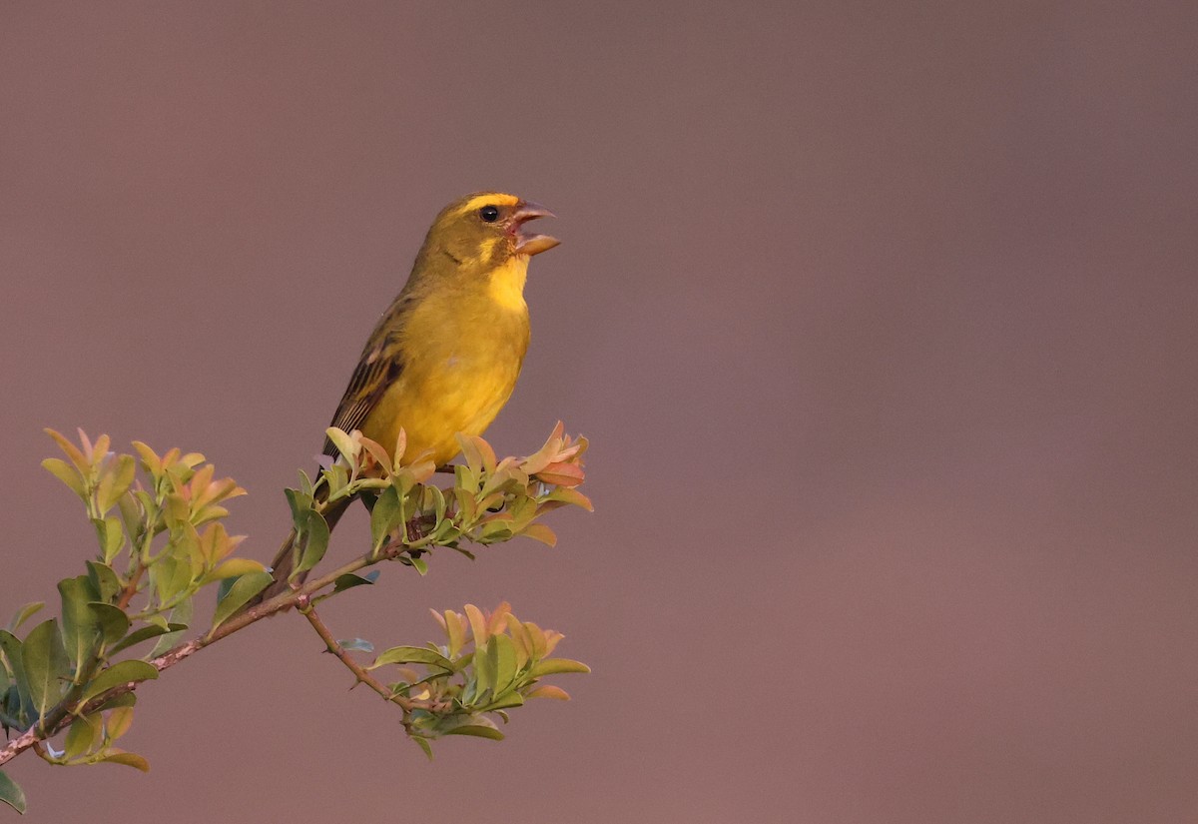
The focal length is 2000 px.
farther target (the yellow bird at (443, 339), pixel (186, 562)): the yellow bird at (443, 339)
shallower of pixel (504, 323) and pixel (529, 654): pixel (529, 654)
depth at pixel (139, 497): 35.2 centimetres
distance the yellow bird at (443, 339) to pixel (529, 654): 13.1 centimetres
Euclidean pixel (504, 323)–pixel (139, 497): 16.4 centimetres
